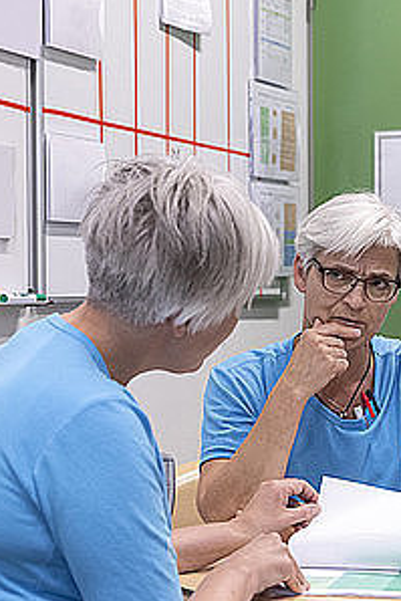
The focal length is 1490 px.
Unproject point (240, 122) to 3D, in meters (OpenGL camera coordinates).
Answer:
(0.11, 0.47, -3.93)

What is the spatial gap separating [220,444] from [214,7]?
1.65m

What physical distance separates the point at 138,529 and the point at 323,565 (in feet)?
2.56

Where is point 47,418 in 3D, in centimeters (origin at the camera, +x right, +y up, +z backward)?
(-15, -11, -144)

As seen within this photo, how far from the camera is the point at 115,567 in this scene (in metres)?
1.38

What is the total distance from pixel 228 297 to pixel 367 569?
0.65 m

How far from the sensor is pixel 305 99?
440 cm

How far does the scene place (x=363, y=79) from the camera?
4344 millimetres

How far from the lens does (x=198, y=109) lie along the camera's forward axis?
3.70m

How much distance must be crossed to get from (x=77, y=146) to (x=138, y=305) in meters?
1.56

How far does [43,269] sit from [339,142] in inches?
63.0

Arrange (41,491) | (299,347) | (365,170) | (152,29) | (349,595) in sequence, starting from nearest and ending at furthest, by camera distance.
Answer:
(41,491)
(349,595)
(299,347)
(152,29)
(365,170)

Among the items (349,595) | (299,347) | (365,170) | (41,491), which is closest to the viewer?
(41,491)

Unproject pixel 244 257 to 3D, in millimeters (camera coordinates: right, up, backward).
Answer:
(47, 46, -1592)

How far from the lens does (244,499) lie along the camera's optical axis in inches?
91.7

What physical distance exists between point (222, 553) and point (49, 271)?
1.07 metres

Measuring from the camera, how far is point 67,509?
4.58ft

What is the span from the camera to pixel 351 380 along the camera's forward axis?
252 cm

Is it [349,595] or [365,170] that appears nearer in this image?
[349,595]

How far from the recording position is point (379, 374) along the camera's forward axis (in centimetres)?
253

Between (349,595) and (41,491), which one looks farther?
(349,595)

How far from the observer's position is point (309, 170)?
4418 millimetres

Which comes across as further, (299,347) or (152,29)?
(152,29)
